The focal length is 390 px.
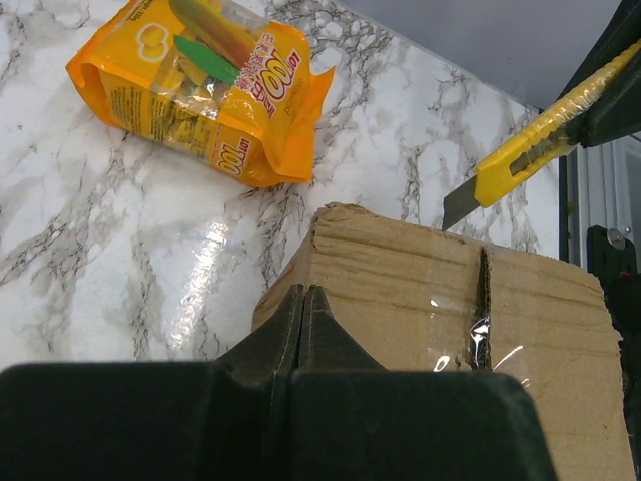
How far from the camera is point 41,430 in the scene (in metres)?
0.03

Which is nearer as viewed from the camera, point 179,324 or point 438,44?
point 179,324

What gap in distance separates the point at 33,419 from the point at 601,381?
218 millimetres

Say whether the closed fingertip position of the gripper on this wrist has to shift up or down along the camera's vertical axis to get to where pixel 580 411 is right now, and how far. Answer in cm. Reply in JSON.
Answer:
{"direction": "down", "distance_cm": 5.4}

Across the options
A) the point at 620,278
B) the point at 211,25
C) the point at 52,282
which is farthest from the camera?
the point at 620,278

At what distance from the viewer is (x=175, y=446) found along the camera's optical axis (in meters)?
0.03

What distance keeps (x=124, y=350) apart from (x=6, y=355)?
0.230 feet

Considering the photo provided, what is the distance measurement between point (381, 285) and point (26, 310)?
0.25m

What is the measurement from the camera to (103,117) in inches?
12.43

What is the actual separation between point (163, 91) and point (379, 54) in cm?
29.1

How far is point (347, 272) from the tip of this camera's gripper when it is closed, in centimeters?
1.9

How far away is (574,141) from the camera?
16.7 cm

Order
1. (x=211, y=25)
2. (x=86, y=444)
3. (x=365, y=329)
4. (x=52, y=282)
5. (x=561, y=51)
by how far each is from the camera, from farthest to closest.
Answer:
(x=561, y=51) > (x=211, y=25) > (x=52, y=282) > (x=365, y=329) > (x=86, y=444)

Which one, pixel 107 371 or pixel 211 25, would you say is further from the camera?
pixel 211 25

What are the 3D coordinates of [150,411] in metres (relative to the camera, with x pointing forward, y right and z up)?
(0.031, -0.014, -0.013)

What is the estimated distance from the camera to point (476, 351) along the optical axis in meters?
0.16

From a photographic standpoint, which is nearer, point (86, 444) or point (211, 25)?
point (86, 444)

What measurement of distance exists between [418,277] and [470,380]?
135 mm

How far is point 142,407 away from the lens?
3.2 cm

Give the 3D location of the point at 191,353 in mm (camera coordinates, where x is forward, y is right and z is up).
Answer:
(292, -98, -81)

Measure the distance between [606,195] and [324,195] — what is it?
41.8 centimetres

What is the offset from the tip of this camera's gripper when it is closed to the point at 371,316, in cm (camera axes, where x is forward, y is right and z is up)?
(0.4, 2.5, -0.9)

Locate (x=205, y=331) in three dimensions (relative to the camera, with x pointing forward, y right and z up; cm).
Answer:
(30.1, -9.0, -6.6)

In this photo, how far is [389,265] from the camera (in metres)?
0.16

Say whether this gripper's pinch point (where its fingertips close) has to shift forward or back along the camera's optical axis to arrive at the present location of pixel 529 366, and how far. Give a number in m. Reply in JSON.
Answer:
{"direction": "forward", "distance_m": 0.019}

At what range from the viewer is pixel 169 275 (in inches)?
12.04

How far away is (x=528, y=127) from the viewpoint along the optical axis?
0.542ft
